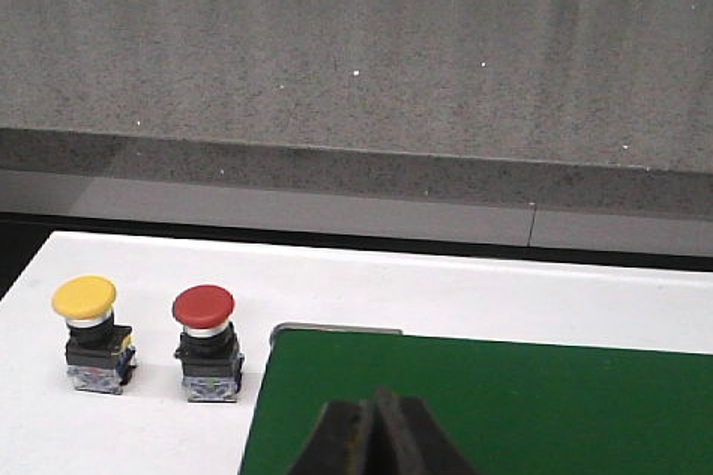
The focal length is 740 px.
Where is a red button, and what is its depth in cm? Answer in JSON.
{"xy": [203, 307], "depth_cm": 46.0}
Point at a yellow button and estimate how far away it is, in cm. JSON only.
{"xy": [86, 296], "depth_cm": 46.4}
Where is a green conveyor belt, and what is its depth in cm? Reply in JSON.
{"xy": [692, 469], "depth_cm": 37.3}
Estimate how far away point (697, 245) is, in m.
0.608
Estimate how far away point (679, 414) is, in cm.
40.2
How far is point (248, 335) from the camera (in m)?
0.552
